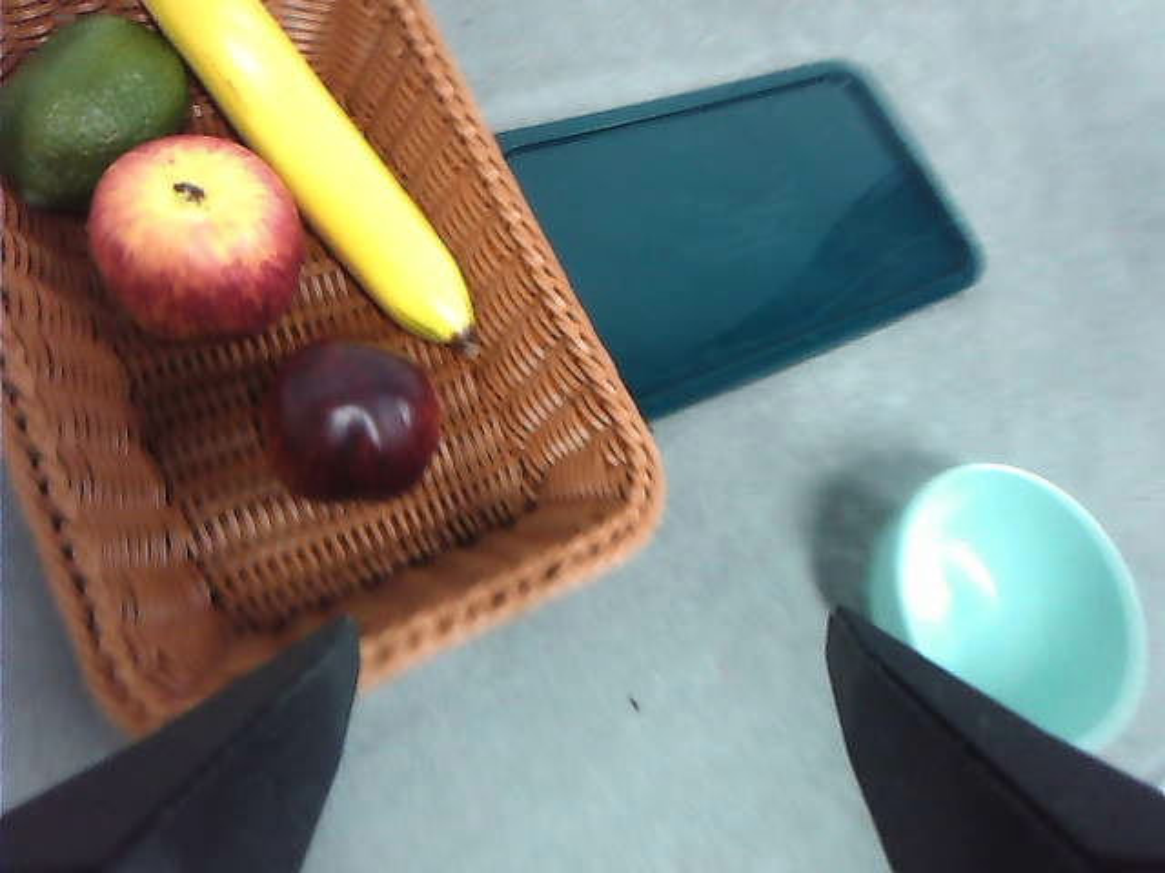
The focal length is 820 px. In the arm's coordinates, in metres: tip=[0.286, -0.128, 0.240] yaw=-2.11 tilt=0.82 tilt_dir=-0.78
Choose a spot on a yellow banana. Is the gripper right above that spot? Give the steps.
Yellow banana: pixel (232, 44)
Spot straight below the gripper: (462, 750)
Error right in the picture ≈ -0.109 m
Error up in the picture ≈ 0.243 m
Picture right, in the arm's axes = (cos(yaw), sin(yaw)) = (cos(-2.11), sin(-2.11)) = (-0.513, -0.858)
Picture up, in the arm's axes = (-sin(yaw), cos(yaw)) = (0.858, -0.513)
Move = error right × picture right + error up × picture up = -0.109 × (-0.513, -0.858) + 0.243 × (0.858, -0.513) = (0.264, -0.031) m
New position = tip + move = (0.286, -0.128) + (0.264, -0.031) = (0.550, -0.159) m
Length of the move = √(0.264² + (-0.031)²) = 0.266 m
Lined up (within 0.02 m)? 0.266 ≥ 0.02, so no
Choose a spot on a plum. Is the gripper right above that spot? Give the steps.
Plum: pixel (350, 408)
Spot straight below the gripper: (462, 750)
Error right in the picture ≈ -0.051 m
Error up in the picture ≈ 0.101 m
Picture right, in the arm's axes = (cos(yaw), sin(yaw)) = (cos(-2.11), sin(-2.11)) = (-0.513, -0.858)
Picture up, in the arm's axes = (-sin(yaw), cos(yaw)) = (0.858, -0.513)
Move = error right × picture right + error up × picture up = -0.051 × (-0.513, -0.858) + 0.101 × (0.858, -0.513) = (0.113, -0.008) m
New position = tip + move = (0.286, -0.128) + (0.113, -0.008) = (0.399, -0.136) m
Length of the move = √(0.113² + (-0.008)²) = 0.113 m
Lined up (within 0.02 m)? 0.113 ≥ 0.02, so no
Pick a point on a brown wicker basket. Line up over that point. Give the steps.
Brown wicker basket: pixel (188, 568)
Spot straight below the gripper: (462, 750)
Error right in the picture ≈ -0.103 m
Error up in the picture ≈ 0.059 m
Picture right, in the arm's axes = (cos(yaw), sin(yaw)) = (cos(-2.11), sin(-2.11)) = (-0.513, -0.858)
Picture up, in the arm's axes = (-sin(yaw), cos(yaw)) = (0.858, -0.513)
Move = error right × picture right + error up × picture up = -0.103 × (-0.513, -0.858) + 0.059 × (0.858, -0.513) = (0.103, 0.058) m
New position = tip + move = (0.286, -0.128) + (0.103, 0.058) = (0.389, -0.070) m
Length of the move = √(0.103² + 0.058²) = 0.118 m
Already lined up (within 0.02 m)? 0.118 ≥ 0.02, so no
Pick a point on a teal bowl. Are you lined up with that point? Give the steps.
Teal bowl: pixel (996, 577)
Spot straight below the gripper: (462, 750)
Error right in the picture ≈ 0.260 m
Error up in the picture ≈ 0.084 m
Picture right, in the arm's axes = (cos(yaw), sin(yaw)) = (cos(-2.11), sin(-2.11)) = (-0.513, -0.858)
Picture up, in the arm's axes = (-sin(yaw), cos(yaw)) = (0.858, -0.513)
Move = error right × picture right + error up × picture up = 0.260 × (-0.513, -0.858) + 0.084 × (0.858, -0.513) = (-0.061, -0.266) m
New position = tip + move = (0.286, -0.128) + (-0.061, -0.266) = (0.225, -0.394) m
Length of the move = √((-0.061)² + (-0.266)²) = 0.273 m
Lined up (within 0.02 m)? 0.273 ≥ 0.02, so no
